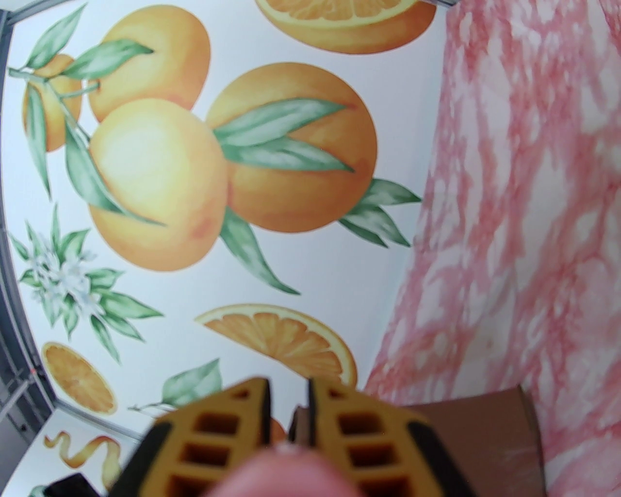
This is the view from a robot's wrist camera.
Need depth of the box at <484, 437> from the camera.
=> 138 millimetres
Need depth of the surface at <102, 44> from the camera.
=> 429 millimetres
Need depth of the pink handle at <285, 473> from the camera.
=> 45 millimetres
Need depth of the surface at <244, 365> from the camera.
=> 632 millimetres
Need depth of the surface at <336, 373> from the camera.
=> 622 millimetres
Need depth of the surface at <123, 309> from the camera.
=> 611 millimetres
